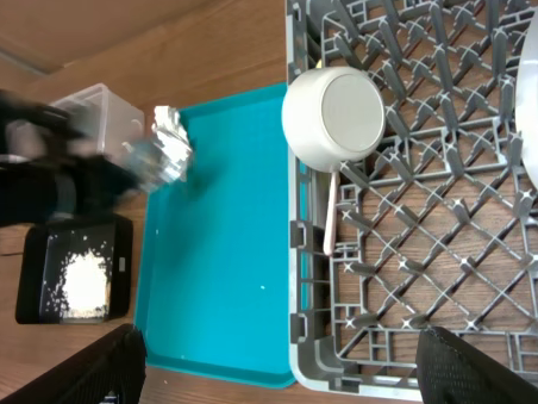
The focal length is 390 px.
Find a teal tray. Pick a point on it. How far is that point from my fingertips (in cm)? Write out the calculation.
Where the fingertips would meet: pixel (279, 346), depth ~ 9.5 cm
Teal tray: pixel (213, 283), depth ~ 56.4 cm
Forward = object depth - fingertip depth = 56.4 - 9.5 = 46.9 cm
Right of the fingertips ~ -9.6 cm
Down from the fingertips ~ 8.0 cm
Distance = sqrt(forward**2 + right**2 + down**2) = sqrt(46.9**2 + (-9.6)**2 + 8.0**2) = 48.5 cm
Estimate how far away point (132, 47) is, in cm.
79.9
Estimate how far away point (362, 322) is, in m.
0.41
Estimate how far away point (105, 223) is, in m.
0.71
